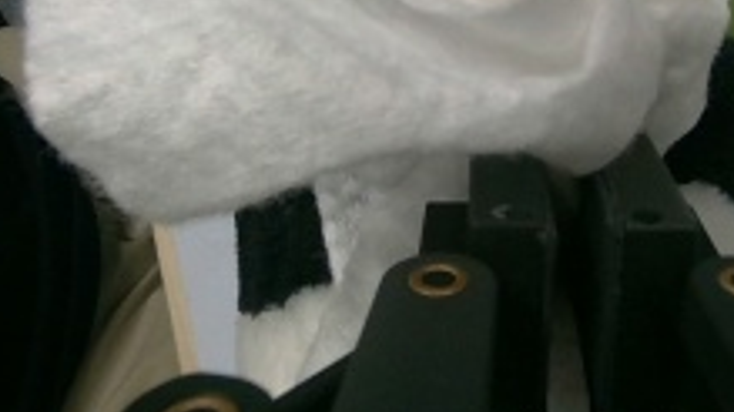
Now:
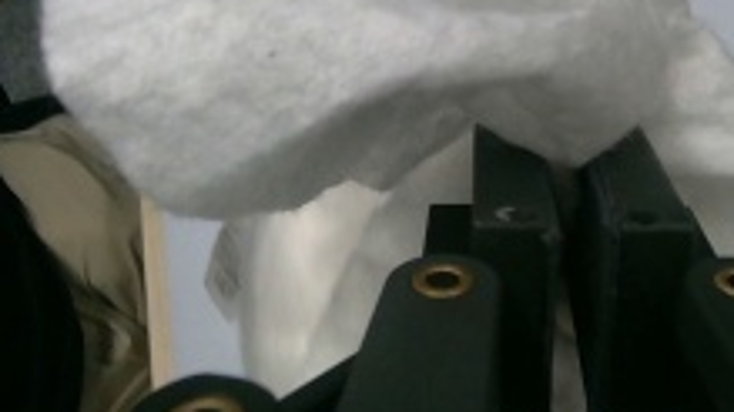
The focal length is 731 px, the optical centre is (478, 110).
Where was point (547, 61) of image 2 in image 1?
moved
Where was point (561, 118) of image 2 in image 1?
moved
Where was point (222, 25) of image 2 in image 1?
moved
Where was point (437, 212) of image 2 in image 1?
on the gripper
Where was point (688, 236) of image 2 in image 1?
on the gripper
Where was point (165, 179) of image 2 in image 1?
moved
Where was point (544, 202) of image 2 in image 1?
on the gripper
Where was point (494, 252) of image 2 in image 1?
on the gripper
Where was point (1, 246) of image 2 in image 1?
out of view
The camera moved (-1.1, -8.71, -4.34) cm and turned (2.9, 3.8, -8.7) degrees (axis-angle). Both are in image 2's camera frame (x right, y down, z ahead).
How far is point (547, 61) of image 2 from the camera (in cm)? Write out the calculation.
Same point in image 1: it moved, so can't triangulate
Depth: about 7.5 cm
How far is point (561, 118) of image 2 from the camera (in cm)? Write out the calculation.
Same point in image 1: it moved, so can't triangulate
Depth: about 8.4 cm
